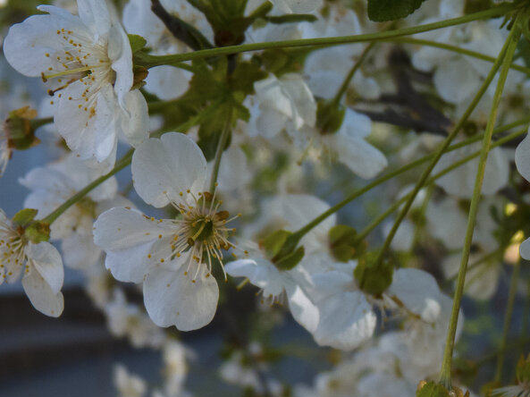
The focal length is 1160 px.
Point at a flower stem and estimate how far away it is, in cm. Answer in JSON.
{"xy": [473, 206], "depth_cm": 16.0}
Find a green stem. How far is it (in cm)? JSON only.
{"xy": [332, 38], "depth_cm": 16.1}
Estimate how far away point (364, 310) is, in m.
0.192
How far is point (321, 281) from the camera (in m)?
0.192
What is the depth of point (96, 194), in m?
0.204
